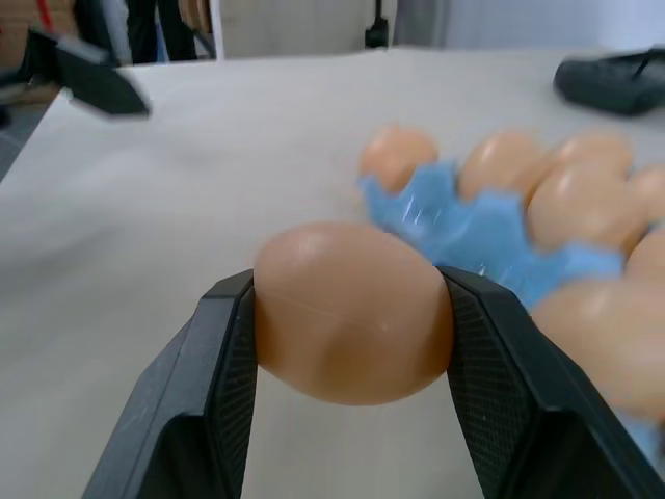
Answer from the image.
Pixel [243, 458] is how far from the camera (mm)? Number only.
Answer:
73
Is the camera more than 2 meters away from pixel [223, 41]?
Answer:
No.
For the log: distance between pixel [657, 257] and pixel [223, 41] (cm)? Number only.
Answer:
90.6
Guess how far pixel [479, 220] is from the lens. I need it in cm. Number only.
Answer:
18.2
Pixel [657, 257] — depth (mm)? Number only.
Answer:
141
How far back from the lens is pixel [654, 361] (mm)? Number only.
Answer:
103
